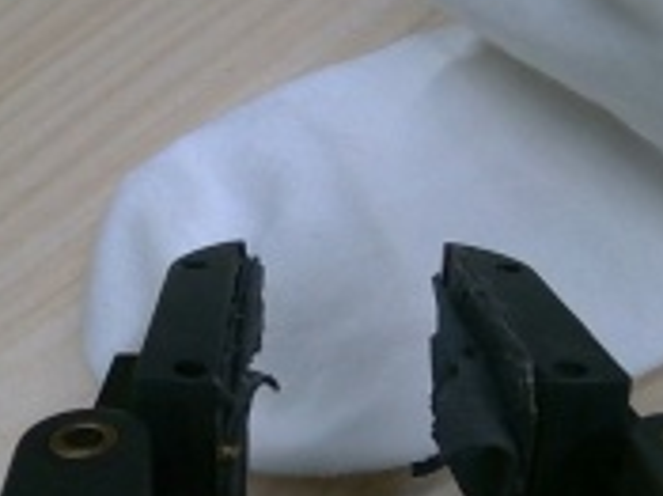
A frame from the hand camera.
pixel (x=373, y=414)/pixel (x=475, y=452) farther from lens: pixel (x=373, y=414)
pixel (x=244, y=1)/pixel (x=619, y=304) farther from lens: pixel (x=244, y=1)
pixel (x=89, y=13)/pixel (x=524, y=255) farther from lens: pixel (x=89, y=13)
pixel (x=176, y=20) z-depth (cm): 18.4
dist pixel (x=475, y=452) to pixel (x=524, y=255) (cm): 6.2
